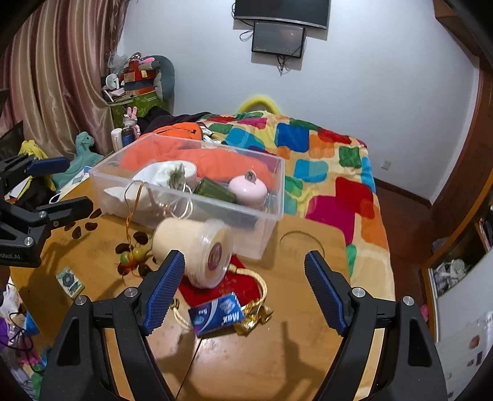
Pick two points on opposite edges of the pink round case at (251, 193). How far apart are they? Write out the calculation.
Actual size: about 5.8 cm
Edges: (239, 175), (261, 206)
Size in pixels = sqrt((261 - 239)^2 + (206 - 175)^2) = 38 px
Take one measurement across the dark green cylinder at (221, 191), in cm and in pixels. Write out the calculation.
Actual size: about 5.2 cm
Edges: (197, 184), (236, 195)
Size in pixels = sqrt((236 - 197)^2 + (195 - 184)^2) = 41 px
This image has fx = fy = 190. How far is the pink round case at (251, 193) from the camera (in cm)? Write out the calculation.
Depth = focal length * actual size / size in pixels = 190 * 5.8 / 38 = 29.0 cm
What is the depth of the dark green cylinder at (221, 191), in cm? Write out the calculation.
Depth = focal length * actual size / size in pixels = 190 * 5.2 / 41 = 24.1 cm
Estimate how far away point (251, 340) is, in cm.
14.9
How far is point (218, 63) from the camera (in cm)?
131.9
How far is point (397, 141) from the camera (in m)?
1.25
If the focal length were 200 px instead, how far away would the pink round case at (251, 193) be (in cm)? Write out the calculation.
Depth = focal length * actual size / size in pixels = 200 * 5.8 / 38 = 30.5 cm
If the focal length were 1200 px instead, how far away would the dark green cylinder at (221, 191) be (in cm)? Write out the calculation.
Depth = focal length * actual size / size in pixels = 1200 * 5.2 / 41 = 152.2 cm
